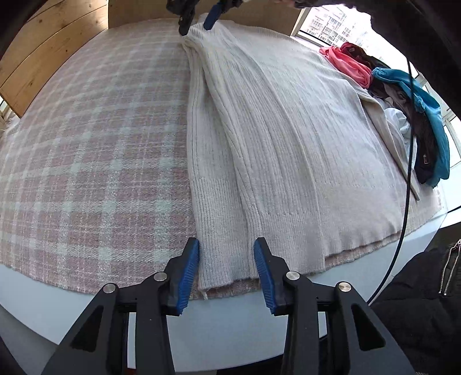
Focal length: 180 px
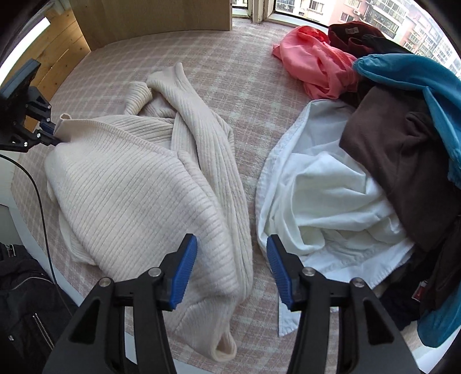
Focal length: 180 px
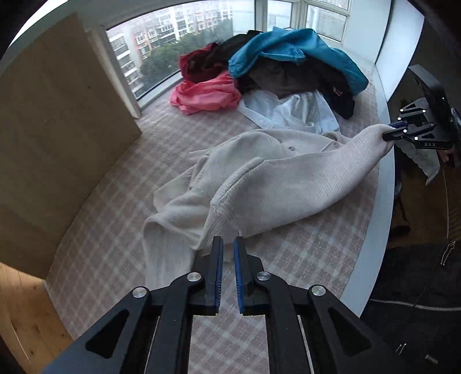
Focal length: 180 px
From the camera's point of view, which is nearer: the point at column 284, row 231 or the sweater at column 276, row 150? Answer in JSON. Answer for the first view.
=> {"result": "point at column 284, row 231"}
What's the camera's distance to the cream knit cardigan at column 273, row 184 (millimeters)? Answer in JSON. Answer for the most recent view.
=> {"result_mm": 284}
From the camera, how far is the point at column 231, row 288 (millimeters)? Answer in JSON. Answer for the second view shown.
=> {"result_mm": 121}
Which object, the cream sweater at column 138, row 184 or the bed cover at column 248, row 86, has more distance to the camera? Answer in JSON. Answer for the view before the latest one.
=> {"result": "bed cover"}
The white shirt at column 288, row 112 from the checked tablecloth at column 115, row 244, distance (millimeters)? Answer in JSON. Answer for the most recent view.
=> {"result_mm": 492}
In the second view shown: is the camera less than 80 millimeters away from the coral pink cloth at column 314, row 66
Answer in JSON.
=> {"result": false}
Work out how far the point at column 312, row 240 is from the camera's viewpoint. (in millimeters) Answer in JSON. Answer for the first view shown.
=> {"result_mm": 139}
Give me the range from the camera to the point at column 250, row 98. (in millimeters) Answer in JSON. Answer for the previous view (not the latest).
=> {"result_mm": 218}
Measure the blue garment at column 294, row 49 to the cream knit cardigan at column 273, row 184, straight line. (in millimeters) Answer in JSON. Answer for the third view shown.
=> {"result_mm": 391}
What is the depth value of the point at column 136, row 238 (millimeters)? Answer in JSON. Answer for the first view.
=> {"result_mm": 115}
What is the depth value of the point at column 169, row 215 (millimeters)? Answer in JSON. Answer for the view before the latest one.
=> {"result_mm": 133}
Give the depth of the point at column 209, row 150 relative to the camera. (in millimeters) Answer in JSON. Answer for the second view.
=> {"result_mm": 165}
